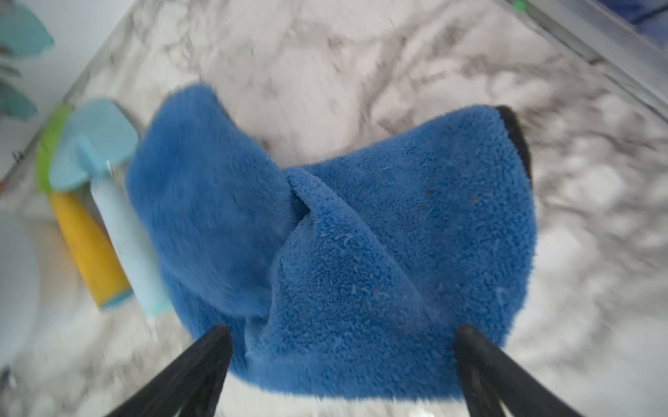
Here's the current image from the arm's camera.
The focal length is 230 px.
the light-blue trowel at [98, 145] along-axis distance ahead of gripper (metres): 0.134
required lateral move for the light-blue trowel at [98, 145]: left
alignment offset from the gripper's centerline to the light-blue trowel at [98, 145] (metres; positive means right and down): [-0.206, -0.044]
